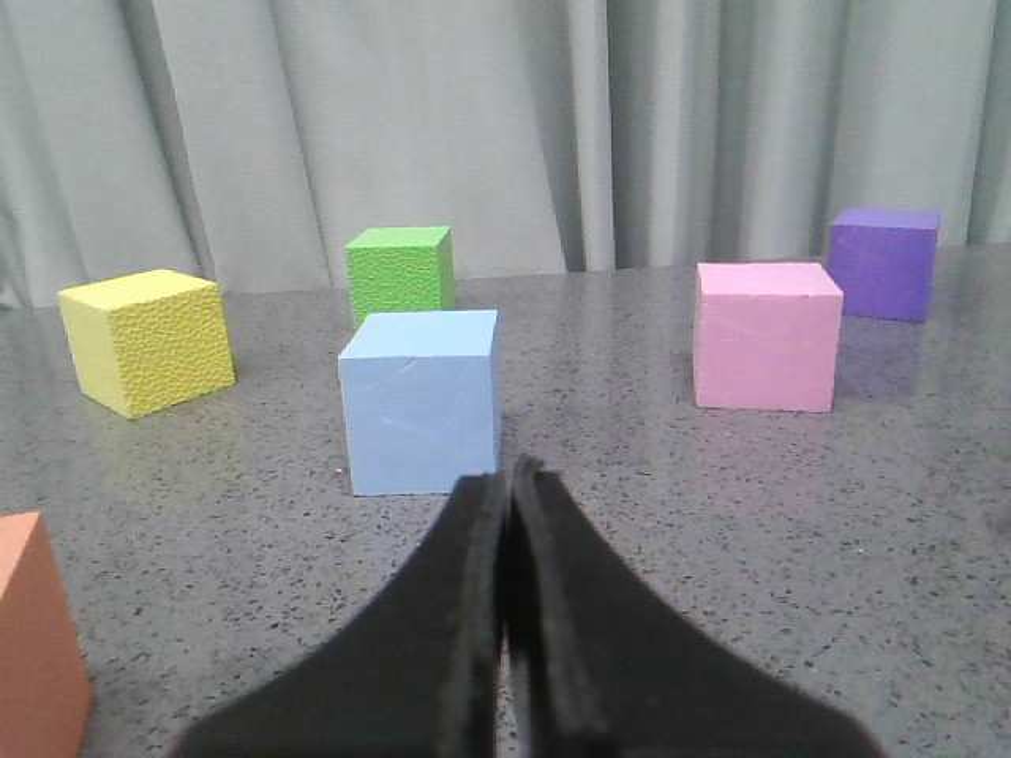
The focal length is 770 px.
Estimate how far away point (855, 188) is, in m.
0.67
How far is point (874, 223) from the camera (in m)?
0.49
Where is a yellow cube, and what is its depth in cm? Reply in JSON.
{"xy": [146, 332], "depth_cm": 39.9}
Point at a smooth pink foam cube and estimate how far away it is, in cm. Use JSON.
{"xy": [766, 316], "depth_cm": 36.4}
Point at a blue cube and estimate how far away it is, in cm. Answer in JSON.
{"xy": [419, 371], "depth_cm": 30.0}
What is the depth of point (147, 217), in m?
0.60
